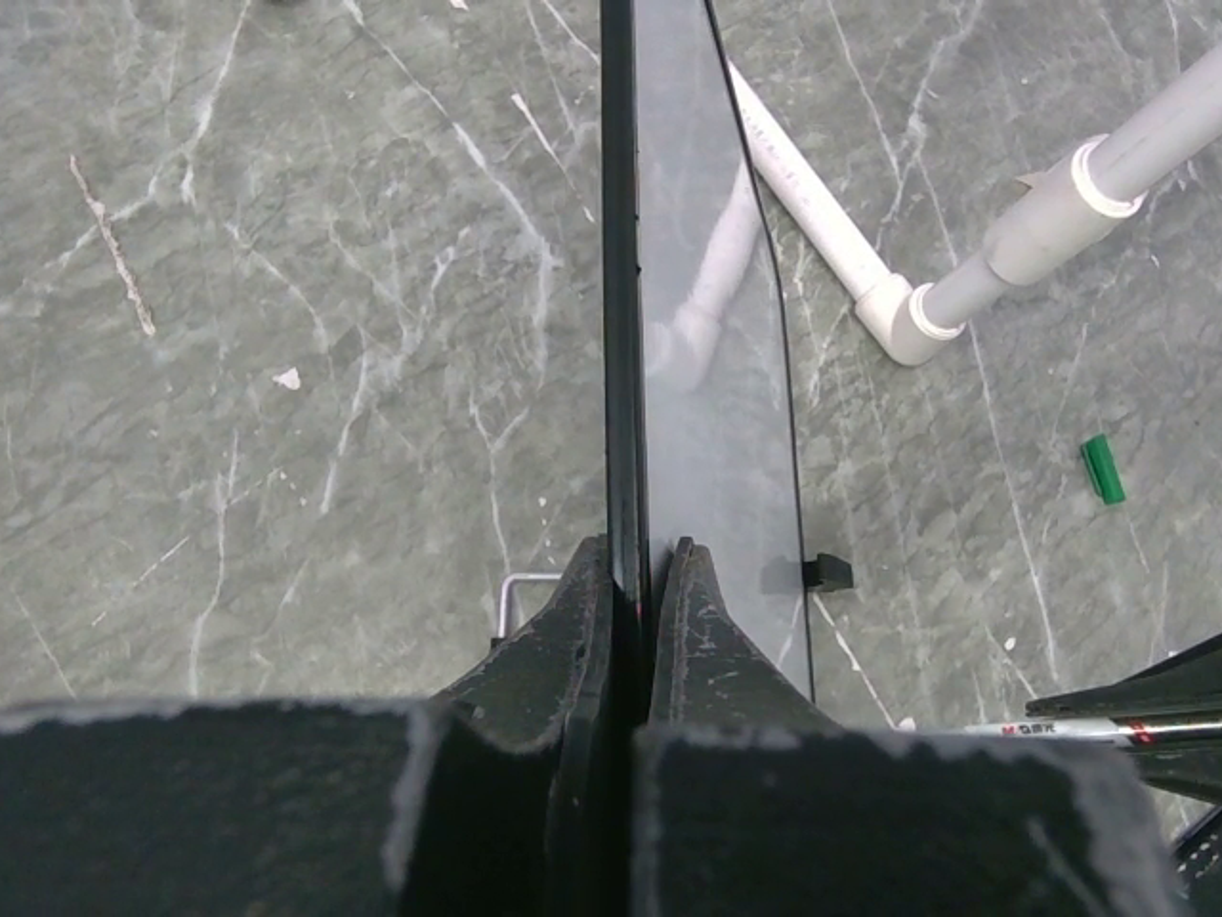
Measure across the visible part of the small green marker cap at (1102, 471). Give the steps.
True span ≈ 3.8 cm
Edges: (1092, 440), (1112, 502)
Span in the image = sqrt((1112 - 1092)^2 + (502 - 440)^2) = 65 px
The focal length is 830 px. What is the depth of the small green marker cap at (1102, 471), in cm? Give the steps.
Distance = focal length * true span / span in the image = 830 * 3.8 / 65 = 48.5 cm
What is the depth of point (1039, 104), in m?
0.567
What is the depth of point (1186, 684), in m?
0.221
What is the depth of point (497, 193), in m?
0.453
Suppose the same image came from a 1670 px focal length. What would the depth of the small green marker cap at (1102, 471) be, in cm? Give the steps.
Distance = focal length * true span / span in the image = 1670 * 3.8 / 65 = 97.6 cm
